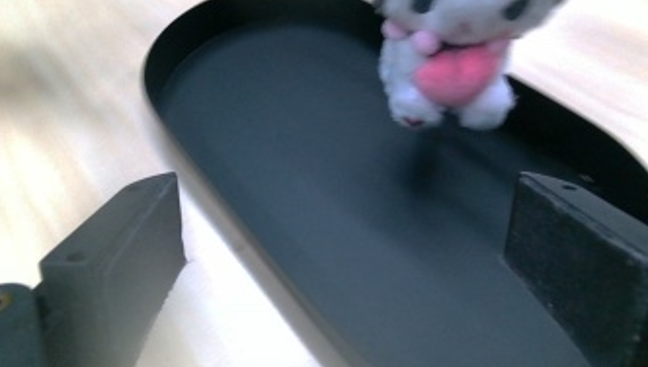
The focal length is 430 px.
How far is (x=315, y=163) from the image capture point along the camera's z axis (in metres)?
0.231

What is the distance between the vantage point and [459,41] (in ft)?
0.522

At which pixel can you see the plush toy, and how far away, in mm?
[461, 34], 155 mm

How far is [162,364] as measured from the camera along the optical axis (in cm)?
17.4

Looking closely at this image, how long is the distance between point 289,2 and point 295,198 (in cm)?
15.6

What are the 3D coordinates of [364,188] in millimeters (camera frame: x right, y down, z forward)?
(20, 2, 220)

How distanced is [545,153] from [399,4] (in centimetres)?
12.2

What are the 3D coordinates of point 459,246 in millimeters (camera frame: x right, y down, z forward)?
(62, 29, 198)

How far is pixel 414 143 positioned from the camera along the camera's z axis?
23.6 centimetres

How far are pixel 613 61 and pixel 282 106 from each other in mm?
218

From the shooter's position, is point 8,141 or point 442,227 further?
point 8,141

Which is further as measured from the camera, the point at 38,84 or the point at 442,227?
the point at 38,84

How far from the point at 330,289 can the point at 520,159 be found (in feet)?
0.401

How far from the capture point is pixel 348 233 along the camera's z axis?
205 mm

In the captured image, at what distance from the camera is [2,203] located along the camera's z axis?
0.726 feet

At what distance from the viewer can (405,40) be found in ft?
0.561

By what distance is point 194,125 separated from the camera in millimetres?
250

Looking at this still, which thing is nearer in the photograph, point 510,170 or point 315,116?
point 510,170
